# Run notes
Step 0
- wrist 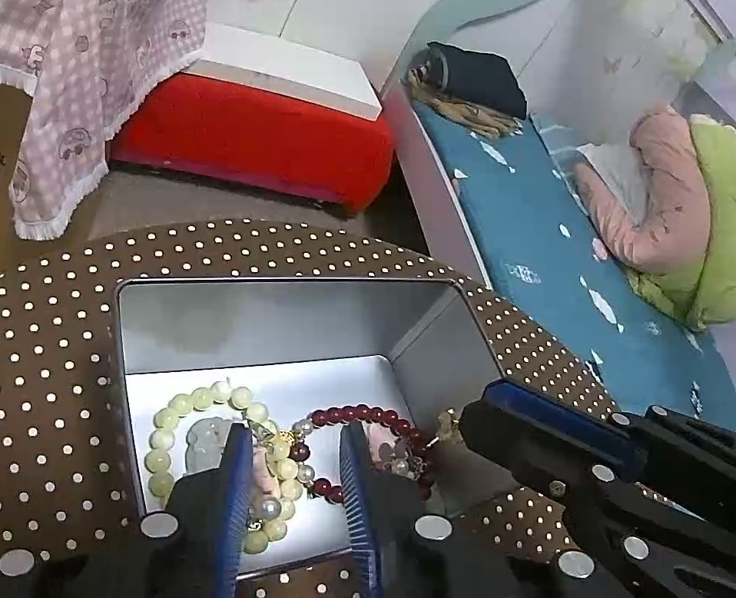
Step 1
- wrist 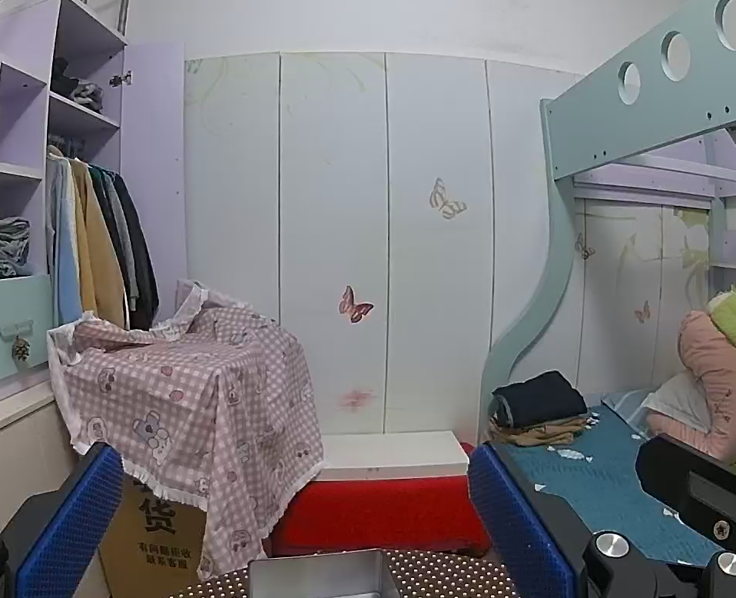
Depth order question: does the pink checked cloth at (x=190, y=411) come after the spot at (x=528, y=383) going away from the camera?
no
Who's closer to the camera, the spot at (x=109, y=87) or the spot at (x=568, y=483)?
the spot at (x=568, y=483)
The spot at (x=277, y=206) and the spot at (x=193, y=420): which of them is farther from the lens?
the spot at (x=277, y=206)
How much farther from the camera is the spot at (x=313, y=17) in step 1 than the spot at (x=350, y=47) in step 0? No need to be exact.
296 millimetres
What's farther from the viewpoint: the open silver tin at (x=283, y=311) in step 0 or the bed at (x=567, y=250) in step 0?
the bed
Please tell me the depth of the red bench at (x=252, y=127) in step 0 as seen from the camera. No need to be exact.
about 1142 millimetres
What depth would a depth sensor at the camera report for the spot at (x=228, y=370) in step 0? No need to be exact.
about 202 millimetres
